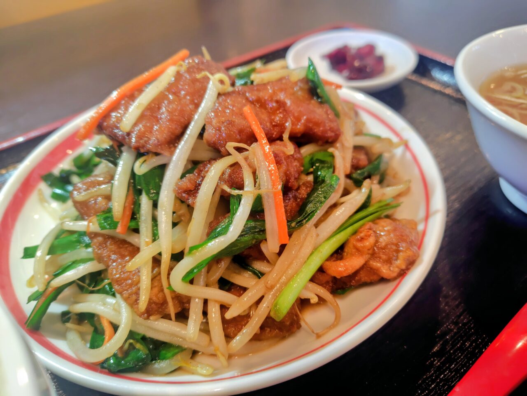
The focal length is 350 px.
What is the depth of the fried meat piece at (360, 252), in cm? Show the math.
Edge pixels: (311, 280), (419, 252)
Real span ≈ 4.7 cm
Span in pixels = √((419 − 311)² + (280 − 252)²) = 112 px
Distance = focal length × real span ÷ span in pixels = 350 × 4.7 ÷ 112 = 14.7 cm
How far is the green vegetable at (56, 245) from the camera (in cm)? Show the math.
Edge pixels: (21, 257), (90, 240)
Real span ≈ 3.2 cm
Span in pixels = √((90 − 21)² + (257 − 240)²) = 71 px
Distance = focal length × real span ÷ span in pixels = 350 × 3.2 ÷ 71 = 15.8 cm
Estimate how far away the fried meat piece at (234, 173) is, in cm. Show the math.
Edge pixels: (176, 183), (303, 161)
Real span ≈ 5.6 cm
Span in pixels = √((303 − 176)² + (183 − 161)²) = 129 px
Distance = focal length × real span ÷ span in pixels = 350 × 5.6 ÷ 129 = 15.2 cm
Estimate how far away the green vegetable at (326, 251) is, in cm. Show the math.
Edge pixels: (269, 313), (387, 199)
Real span ≈ 6.6 cm
Span in pixels = √((387 − 269)² + (313 − 199)²) = 164 px
Distance = focal length × real span ÷ span in pixels = 350 × 6.6 ÷ 164 = 14.1 cm
